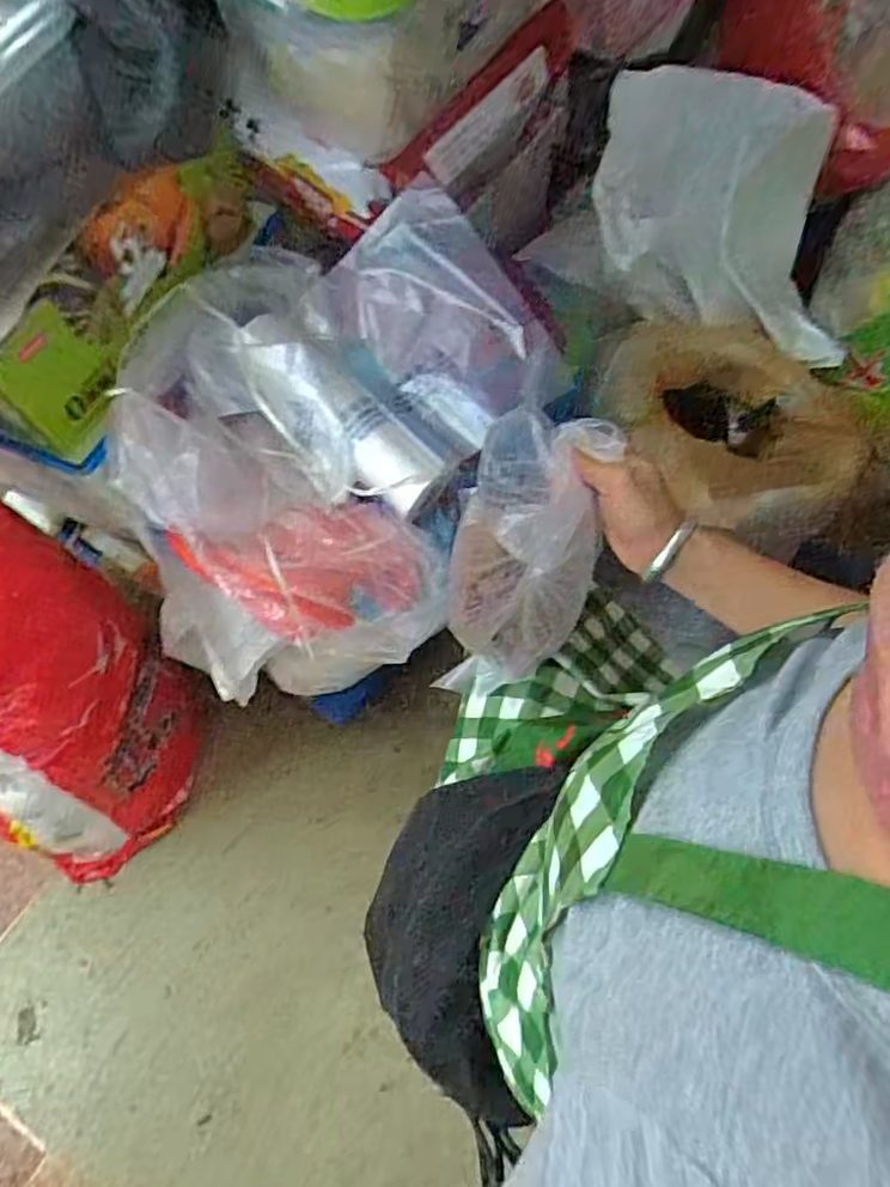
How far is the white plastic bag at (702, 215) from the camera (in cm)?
87.0
